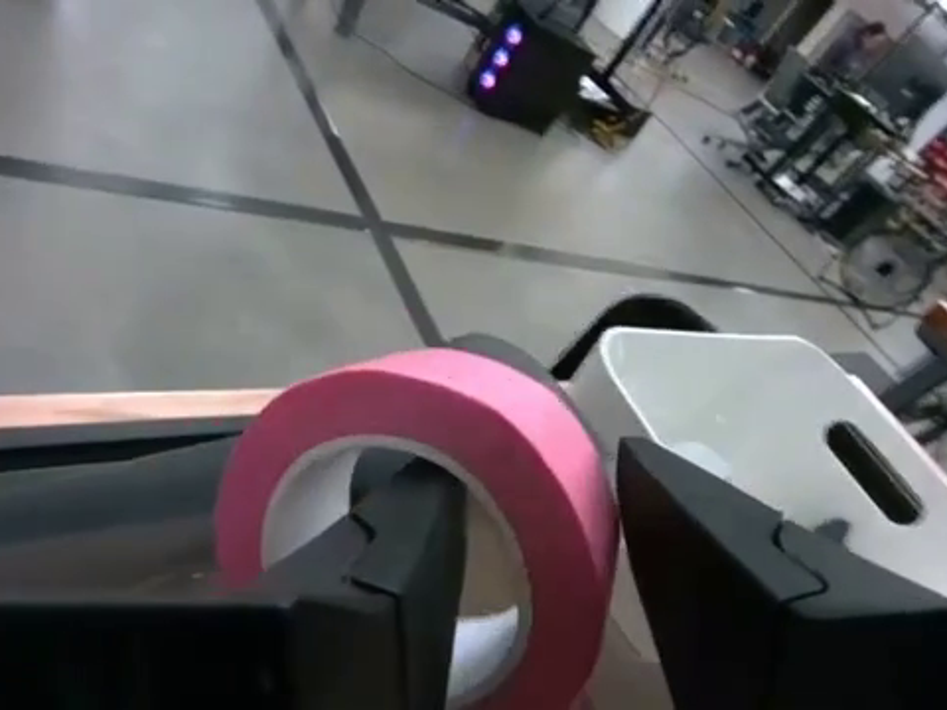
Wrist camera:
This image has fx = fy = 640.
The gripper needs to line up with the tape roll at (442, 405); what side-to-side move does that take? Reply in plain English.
The off-center distance of the tape roll at (442, 405) from the gripper centerline is 15 millimetres left.

